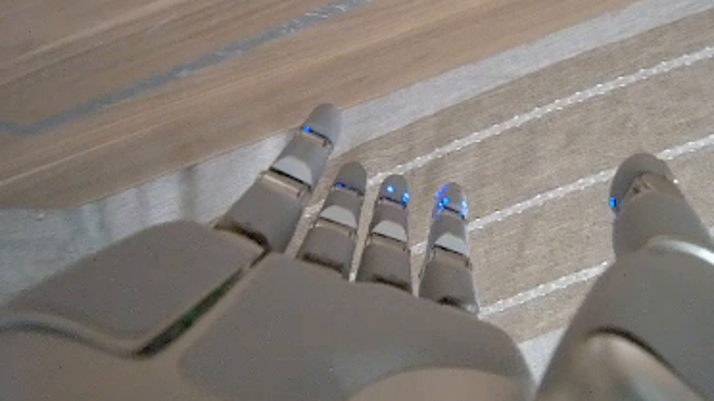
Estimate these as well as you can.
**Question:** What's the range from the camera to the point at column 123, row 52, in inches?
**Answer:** 14.1 inches

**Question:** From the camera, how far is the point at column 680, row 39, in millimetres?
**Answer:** 502 millimetres

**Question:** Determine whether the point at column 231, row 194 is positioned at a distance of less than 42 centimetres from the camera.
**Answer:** no

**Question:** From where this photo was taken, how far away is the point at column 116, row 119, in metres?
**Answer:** 0.469 metres

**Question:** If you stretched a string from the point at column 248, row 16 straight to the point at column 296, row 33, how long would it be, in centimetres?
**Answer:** 5.4 centimetres

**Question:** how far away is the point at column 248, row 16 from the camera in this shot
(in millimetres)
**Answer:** 350 millimetres

